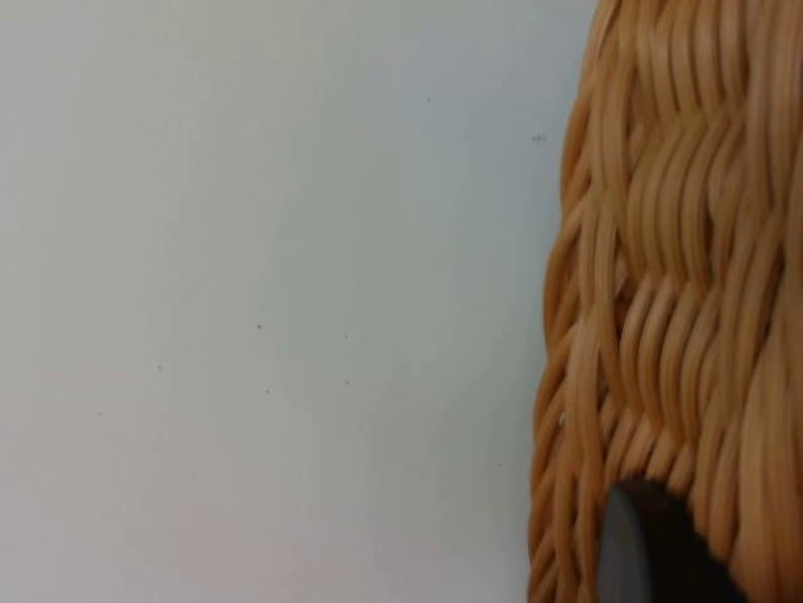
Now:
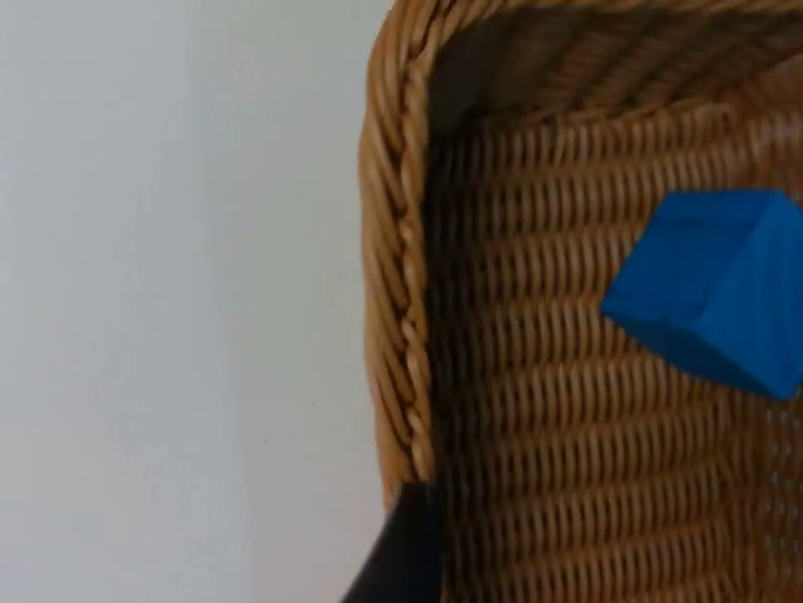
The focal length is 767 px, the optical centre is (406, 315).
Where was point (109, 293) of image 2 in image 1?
out of view
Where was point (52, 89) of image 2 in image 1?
out of view
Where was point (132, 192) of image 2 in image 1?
out of view
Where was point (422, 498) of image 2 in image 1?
on the gripper
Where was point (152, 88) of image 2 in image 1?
out of view
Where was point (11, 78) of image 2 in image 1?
out of view
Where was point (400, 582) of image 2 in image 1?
on the gripper
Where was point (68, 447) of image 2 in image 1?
out of view
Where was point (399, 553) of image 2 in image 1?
on the gripper
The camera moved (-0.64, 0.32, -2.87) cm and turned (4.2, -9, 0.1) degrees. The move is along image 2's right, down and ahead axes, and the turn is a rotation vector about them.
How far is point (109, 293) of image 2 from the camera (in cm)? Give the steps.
Match in image 1: out of view, so can't triangulate
Depth ≈ 23.7 cm
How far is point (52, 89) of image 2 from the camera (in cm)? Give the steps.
Match in image 1: out of view, so can't triangulate
Depth ≈ 22.3 cm
